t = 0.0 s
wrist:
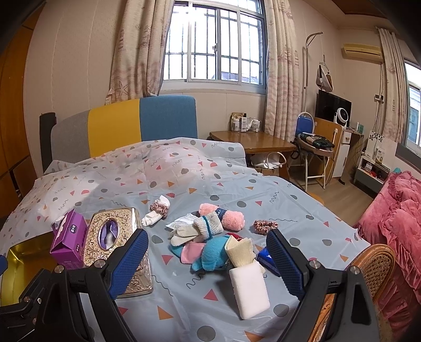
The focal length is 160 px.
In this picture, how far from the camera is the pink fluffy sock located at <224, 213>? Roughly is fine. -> 424 mm
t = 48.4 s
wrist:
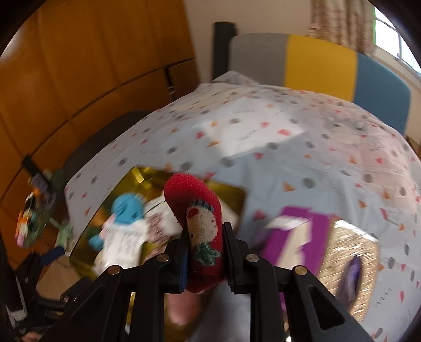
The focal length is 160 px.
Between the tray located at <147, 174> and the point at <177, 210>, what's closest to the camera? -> the point at <177, 210>
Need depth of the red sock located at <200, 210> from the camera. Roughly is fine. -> 103 mm
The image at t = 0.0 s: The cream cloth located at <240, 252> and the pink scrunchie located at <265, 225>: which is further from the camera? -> the pink scrunchie
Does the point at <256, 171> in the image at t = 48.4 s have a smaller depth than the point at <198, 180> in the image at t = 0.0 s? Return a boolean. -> true
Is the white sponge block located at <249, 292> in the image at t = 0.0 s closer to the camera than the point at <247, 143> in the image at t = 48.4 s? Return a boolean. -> true
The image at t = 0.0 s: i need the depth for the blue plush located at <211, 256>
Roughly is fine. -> 274 mm
